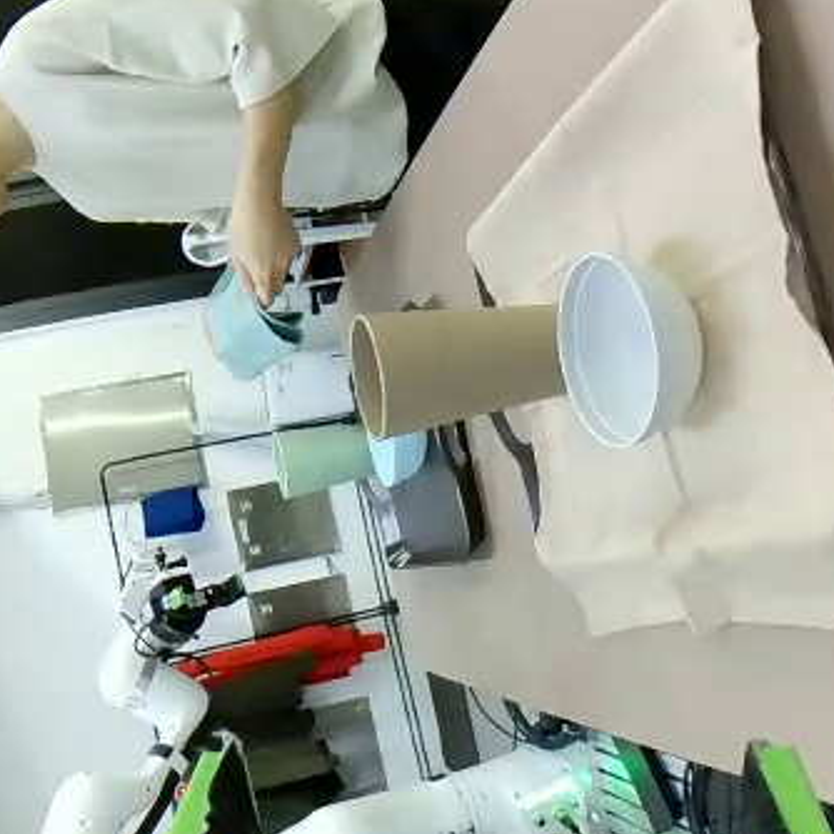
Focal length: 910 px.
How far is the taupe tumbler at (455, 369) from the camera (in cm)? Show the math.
True span: about 7.3 cm
Endpoints: (450, 310), (461, 419)
Span in the image = sqrt((461 - 450)^2 + (419 - 310)^2) = 110 px
Depth = focal length * true span / span in the image = 910 * 7.3 / 110 = 60.4 cm
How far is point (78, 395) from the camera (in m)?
4.298
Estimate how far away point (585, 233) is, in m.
0.605
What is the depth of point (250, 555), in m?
4.598
